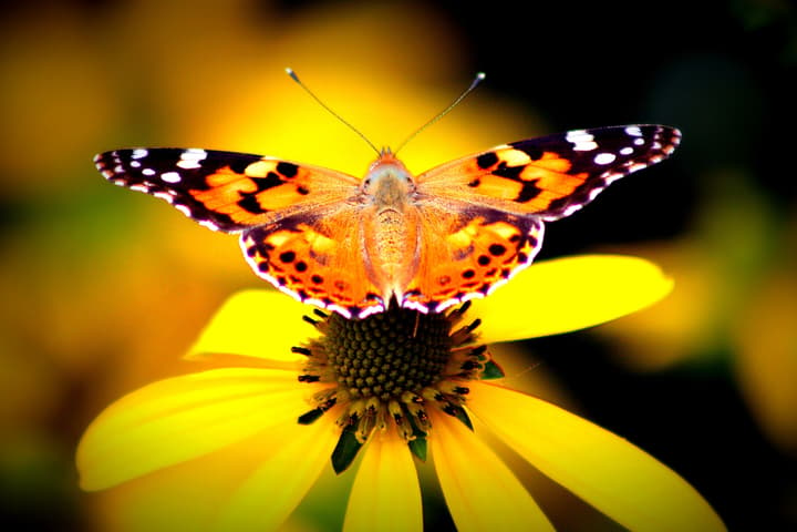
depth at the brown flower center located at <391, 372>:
11.9 centimeters.
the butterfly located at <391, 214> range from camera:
12.2 centimeters.
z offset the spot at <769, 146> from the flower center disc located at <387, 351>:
3.2 centimeters.
